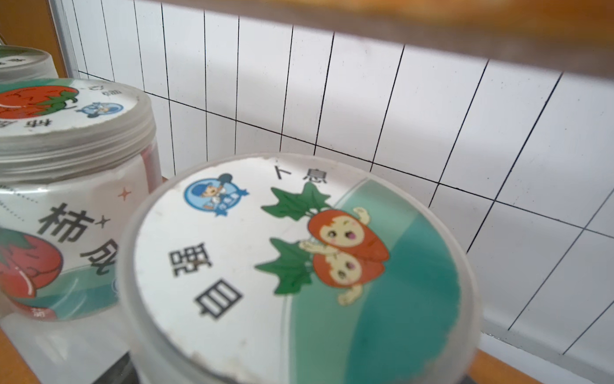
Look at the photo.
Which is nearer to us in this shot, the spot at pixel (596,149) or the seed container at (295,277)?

The seed container at (295,277)

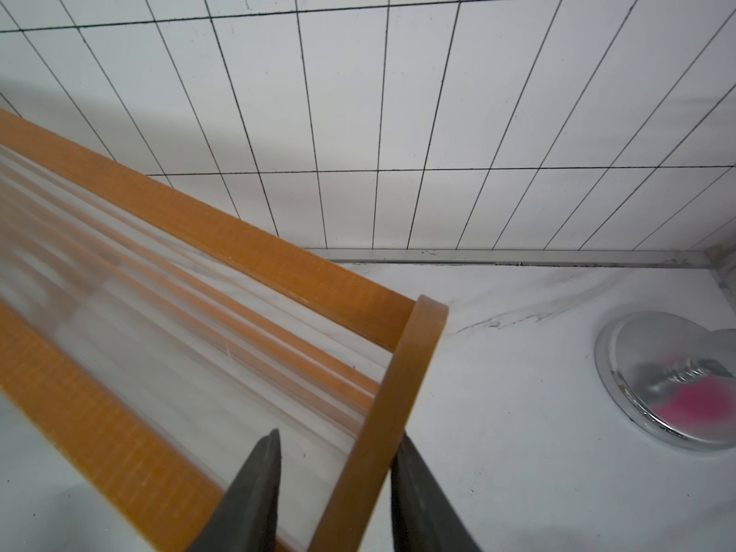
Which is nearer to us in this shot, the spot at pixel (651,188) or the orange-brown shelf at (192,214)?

The orange-brown shelf at (192,214)

